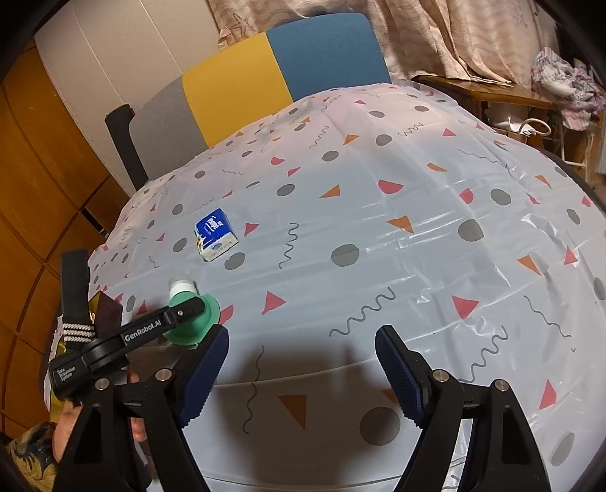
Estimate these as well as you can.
Input: Depth estimate for the tissue pack @ (216, 235), please. (in mm) No need to be exact.
Output: 294 mm.
Input: nearer the camera? the point at (444, 316) or the green bottle @ (199, 329)
Output: The point at (444, 316).
Input: How far is the point at (375, 384) from the point at (440, 360), in mm? No need to be exact.
Output: 55 mm.
Input: Estimate how far from the lens the point at (479, 317) is. (in mm) No need to be exact.
Output: 151 mm.
Input: how far away is the green bottle @ (199, 329) from the tissue pack @ (216, 235)
(in mm) No need to be exact.
Output: 129 mm.
Input: How much distance lies between the point at (483, 187) and the point at (479, 317), point to point, in mm? No need to be exact.
Output: 183 mm.
Input: I want to know how far the point at (232, 113) is from the camera. (in mm) No need to be exact.
Output: 709 mm.
